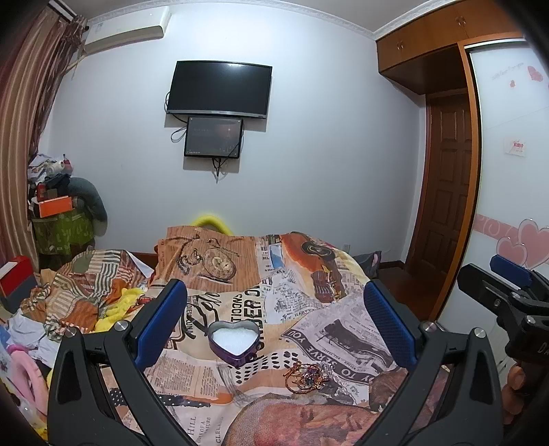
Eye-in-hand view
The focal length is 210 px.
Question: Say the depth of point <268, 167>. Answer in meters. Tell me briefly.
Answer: Point <268, 167> sits about 1.55 metres away.

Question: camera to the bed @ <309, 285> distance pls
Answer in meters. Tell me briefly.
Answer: I'd say 0.63 metres.

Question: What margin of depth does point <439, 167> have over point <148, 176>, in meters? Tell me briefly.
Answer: Point <439, 167> is farther by 0.24 metres.

